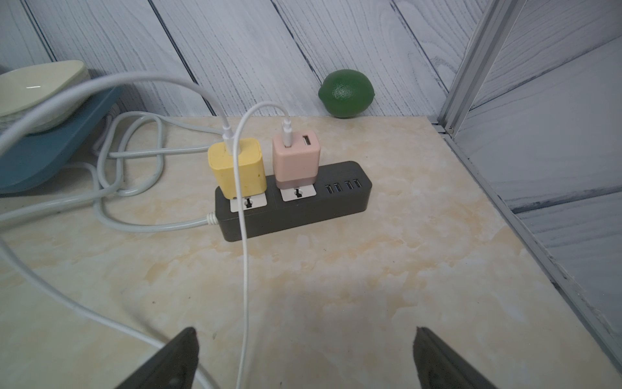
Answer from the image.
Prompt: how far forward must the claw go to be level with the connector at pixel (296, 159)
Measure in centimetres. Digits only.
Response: 11

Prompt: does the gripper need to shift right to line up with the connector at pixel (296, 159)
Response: No.

